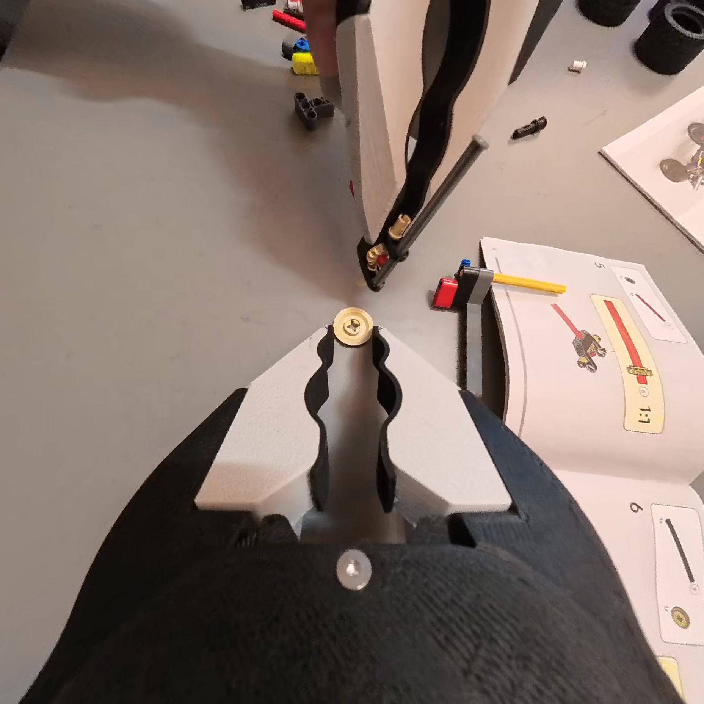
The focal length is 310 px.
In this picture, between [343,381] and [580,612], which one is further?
[343,381]

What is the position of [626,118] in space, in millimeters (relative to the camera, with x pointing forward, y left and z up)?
(226, -202, 171)

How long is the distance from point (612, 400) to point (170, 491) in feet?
0.566

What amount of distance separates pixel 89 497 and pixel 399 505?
132 mm

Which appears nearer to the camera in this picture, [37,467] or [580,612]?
[580,612]

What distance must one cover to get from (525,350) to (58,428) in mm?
208

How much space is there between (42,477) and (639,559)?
0.259m

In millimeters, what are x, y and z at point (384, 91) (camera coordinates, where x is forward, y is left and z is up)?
(91, -10, 76)

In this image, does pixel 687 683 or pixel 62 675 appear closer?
pixel 62 675

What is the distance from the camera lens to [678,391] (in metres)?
0.141

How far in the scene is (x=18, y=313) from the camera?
0.471 ft

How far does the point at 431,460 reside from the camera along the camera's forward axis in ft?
0.235

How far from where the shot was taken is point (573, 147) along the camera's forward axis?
0.212m

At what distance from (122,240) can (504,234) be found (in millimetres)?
213

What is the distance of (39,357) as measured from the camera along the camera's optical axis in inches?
5.46

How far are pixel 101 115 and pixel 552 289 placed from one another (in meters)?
0.271

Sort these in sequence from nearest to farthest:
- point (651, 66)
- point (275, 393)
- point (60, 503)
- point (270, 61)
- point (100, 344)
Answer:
point (275, 393), point (60, 503), point (100, 344), point (270, 61), point (651, 66)

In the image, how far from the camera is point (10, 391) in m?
0.133

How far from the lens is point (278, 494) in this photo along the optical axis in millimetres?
65

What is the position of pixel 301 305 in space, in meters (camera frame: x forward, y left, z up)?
(0.159, 0.026, 0.024)

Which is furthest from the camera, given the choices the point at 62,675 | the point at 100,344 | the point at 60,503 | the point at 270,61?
the point at 270,61

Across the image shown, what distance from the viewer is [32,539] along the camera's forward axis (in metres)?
0.119

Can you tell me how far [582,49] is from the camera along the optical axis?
0.245 meters
